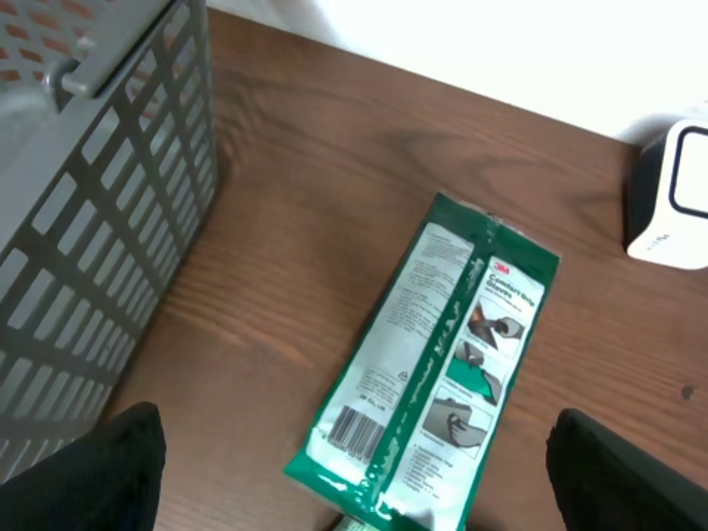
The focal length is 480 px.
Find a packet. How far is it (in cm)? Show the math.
Location: (431, 375)
Endpoints: (364, 334), (502, 411)
Size in the image = sqrt((502 - 364)**2 + (411 - 334)**2) = 158 px
Physical size ~ 13.2 cm
Depth = focal length * physical size / size in the image = 480 * 13.2 / 158 = 40.1 cm
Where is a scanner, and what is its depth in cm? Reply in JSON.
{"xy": [689, 195], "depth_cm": 44.1}
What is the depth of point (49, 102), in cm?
16.5
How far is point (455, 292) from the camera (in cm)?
43.4
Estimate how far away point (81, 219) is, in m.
0.21
